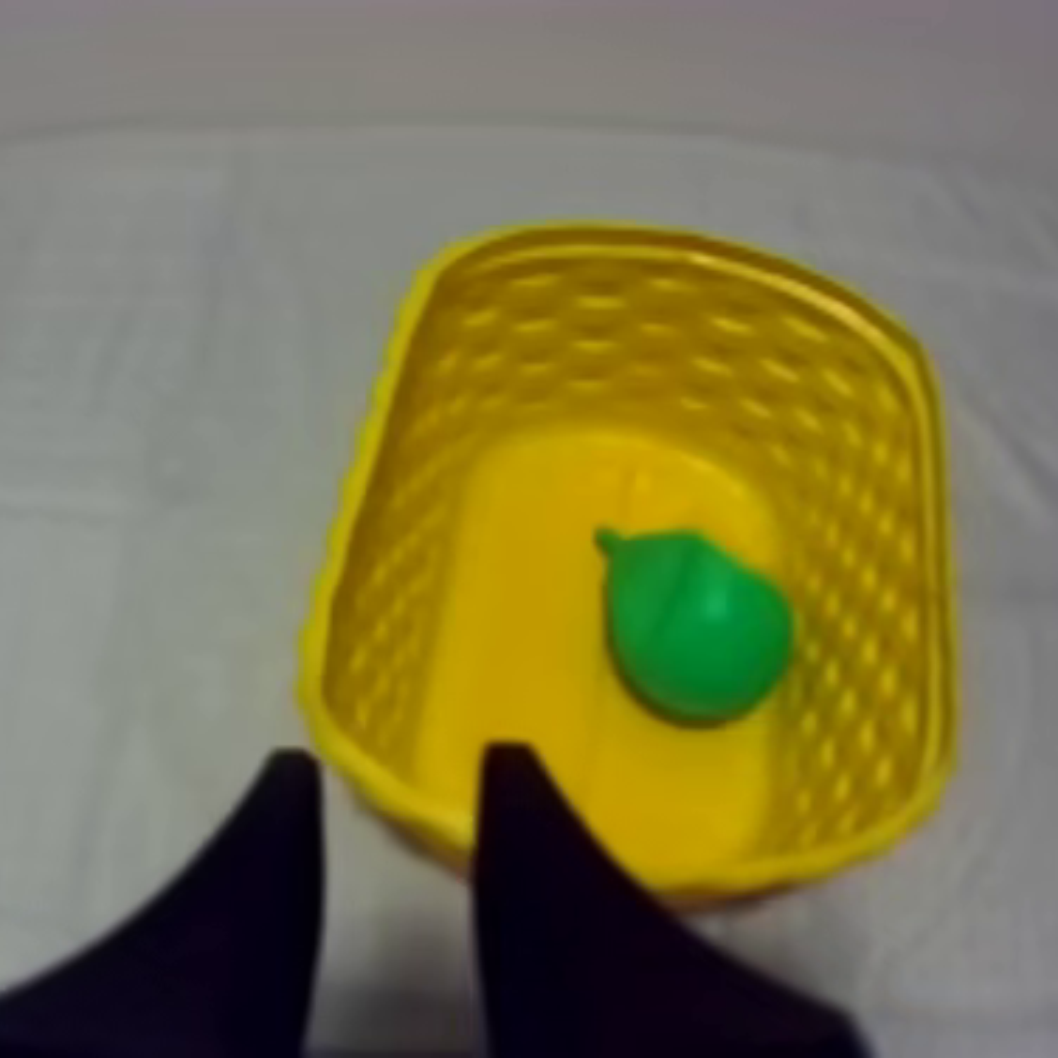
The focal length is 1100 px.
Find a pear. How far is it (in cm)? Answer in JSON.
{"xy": [696, 626], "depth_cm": 33.3}
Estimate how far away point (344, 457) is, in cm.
43.5
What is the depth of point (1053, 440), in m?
0.439
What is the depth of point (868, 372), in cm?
35.6
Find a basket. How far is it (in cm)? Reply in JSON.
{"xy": [367, 536], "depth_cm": 31.7}
